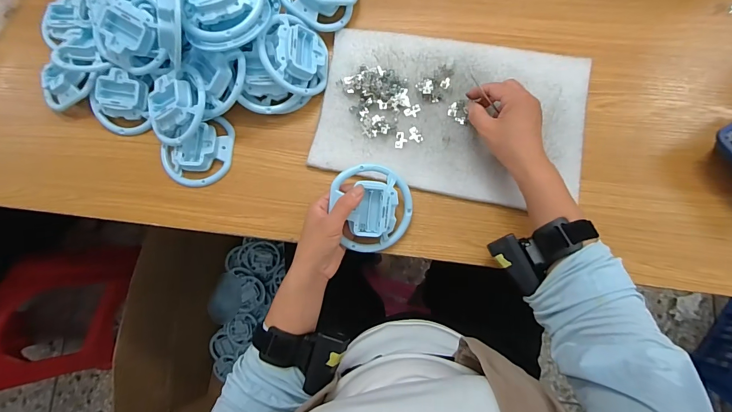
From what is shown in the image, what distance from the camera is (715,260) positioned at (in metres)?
0.409

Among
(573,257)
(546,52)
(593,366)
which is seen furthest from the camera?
(546,52)

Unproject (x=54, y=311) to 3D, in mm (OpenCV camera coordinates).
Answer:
(-1020, 346, 1148)

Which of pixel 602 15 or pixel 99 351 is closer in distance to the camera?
pixel 602 15

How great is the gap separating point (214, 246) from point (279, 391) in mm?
790

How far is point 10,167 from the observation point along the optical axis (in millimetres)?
505

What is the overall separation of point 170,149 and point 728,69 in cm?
72.8

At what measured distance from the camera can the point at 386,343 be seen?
45.0cm

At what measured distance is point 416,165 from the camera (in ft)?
1.458

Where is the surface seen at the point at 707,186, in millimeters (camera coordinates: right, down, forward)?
(415, -24, 426)

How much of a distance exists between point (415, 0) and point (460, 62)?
0.390 feet

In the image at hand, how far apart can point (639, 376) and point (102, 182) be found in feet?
2.112

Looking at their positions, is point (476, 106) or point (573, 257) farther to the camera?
point (476, 106)

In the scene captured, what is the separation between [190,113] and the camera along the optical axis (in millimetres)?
433

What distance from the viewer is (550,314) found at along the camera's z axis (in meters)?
0.352

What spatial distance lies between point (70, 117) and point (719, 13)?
886mm

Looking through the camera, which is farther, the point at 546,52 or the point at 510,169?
the point at 546,52

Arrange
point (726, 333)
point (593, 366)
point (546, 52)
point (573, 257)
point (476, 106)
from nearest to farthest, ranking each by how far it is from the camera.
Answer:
1. point (593, 366)
2. point (573, 257)
3. point (476, 106)
4. point (546, 52)
5. point (726, 333)

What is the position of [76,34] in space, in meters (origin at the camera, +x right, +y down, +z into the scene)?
(-0.389, -0.231, 0.471)

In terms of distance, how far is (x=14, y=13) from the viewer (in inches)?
21.42

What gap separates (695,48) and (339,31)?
467 mm

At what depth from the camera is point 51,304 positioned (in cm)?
114.4

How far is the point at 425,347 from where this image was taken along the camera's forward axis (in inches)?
16.88
